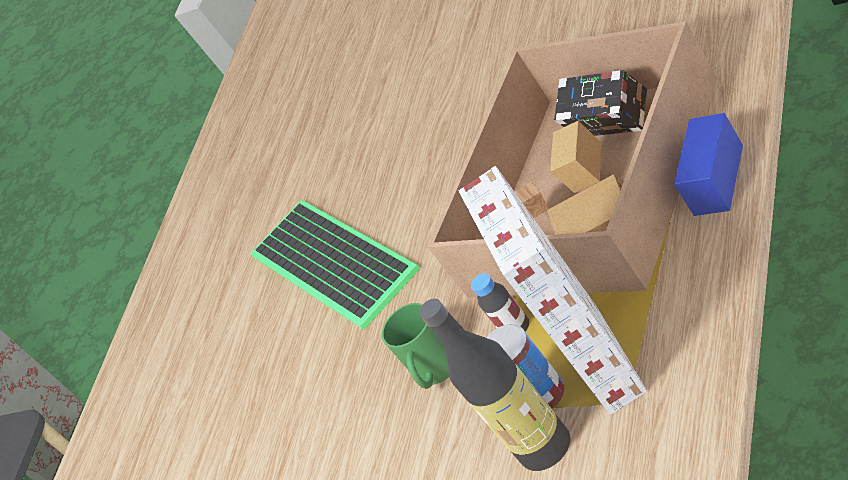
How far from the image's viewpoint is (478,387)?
183.6 centimetres

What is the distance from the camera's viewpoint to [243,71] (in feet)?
9.956

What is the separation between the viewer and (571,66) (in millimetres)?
2354

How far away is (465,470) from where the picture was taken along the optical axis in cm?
202.0

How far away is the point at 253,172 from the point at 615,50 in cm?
78.8

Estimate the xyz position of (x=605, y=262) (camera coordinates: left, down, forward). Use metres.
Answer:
(-0.245, 0.030, 2.043)

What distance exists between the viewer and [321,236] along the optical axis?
8.211 feet

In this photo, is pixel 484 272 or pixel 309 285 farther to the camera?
pixel 309 285

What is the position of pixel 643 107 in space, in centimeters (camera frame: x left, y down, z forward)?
(-33.1, -20.0, 228.3)

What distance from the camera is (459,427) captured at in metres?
2.077

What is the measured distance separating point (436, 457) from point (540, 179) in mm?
498

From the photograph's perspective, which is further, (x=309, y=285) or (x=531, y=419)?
(x=309, y=285)

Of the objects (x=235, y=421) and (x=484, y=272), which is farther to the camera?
(x=235, y=421)

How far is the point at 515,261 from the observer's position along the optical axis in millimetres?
1774

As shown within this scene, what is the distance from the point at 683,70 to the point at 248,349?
2.691ft

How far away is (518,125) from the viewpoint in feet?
7.753

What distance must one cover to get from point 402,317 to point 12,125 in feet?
10.831

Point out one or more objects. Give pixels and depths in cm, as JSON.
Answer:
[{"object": "box", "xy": [551, 290], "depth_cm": 180.5}, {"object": "keyboard", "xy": [335, 263], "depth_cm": 243.5}]
